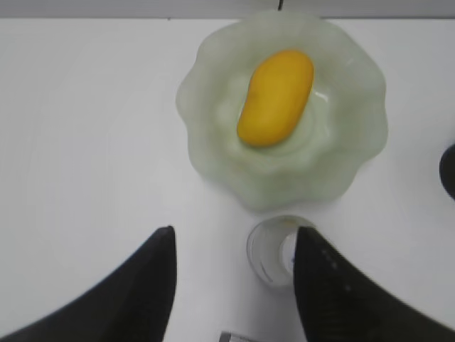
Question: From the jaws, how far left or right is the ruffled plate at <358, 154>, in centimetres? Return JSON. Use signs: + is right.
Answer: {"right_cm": 12.1}

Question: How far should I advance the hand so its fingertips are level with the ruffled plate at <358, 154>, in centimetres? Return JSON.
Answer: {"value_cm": 21.5}

